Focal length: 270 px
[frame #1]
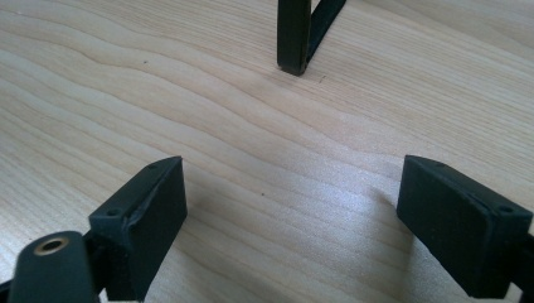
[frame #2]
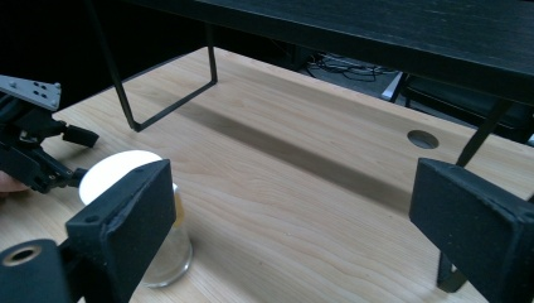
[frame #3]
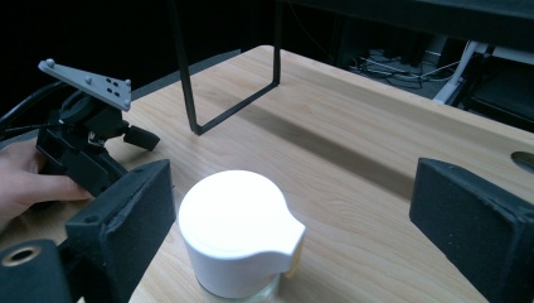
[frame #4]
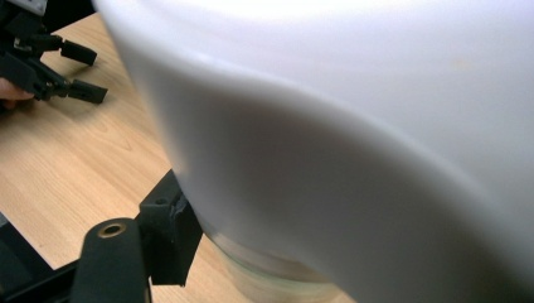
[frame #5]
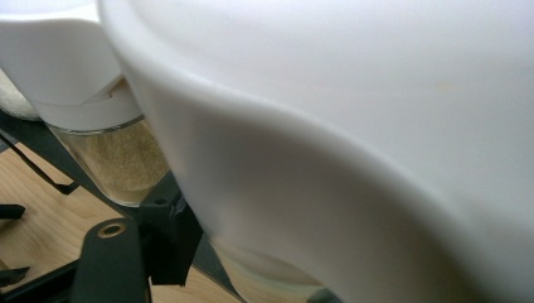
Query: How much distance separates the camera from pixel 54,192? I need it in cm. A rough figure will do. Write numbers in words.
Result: forty-two centimetres
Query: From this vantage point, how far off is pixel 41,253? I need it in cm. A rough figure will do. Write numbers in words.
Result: thirty-six centimetres
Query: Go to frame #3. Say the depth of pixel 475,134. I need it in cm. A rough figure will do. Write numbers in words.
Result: forty-one centimetres
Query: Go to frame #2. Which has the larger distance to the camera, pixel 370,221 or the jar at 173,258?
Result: pixel 370,221
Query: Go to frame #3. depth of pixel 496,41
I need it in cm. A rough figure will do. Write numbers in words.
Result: fourteen centimetres
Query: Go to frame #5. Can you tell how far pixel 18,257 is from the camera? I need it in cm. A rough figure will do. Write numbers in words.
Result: thirty-six centimetres
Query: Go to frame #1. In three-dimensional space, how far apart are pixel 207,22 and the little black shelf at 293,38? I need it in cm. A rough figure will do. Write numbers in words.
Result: five centimetres
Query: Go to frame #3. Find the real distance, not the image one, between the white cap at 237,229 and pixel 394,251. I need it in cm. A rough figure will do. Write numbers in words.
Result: twenty centimetres
